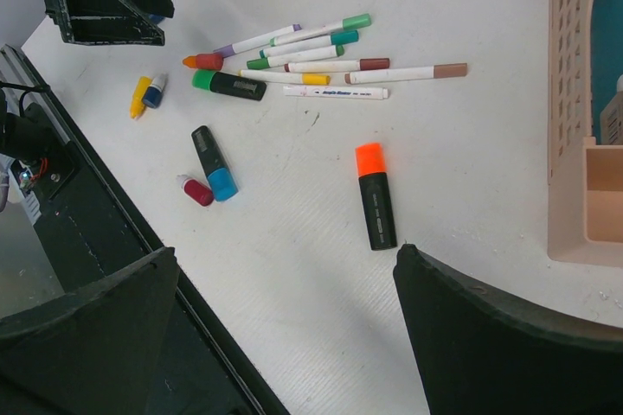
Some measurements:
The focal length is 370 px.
From the camera's view, to which side is the gripper displaced from the orange-capped highlighter located at (370, 160), right or left? Return JSON.
Answer: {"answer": "left"}
If the aim is to nudge the blue cap located at (220, 181) so it ends up further from the orange-capped highlighter located at (370, 160), should the gripper contact the blue cap located at (220, 181) on its right or left side from the camera's perspective? Return JSON.
Answer: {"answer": "right"}
On a round trip from its current spot to the blue cap located at (220, 181) and back, does the gripper's outbound leg head left in the camera view? Return JSON.
Answer: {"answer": "yes"}
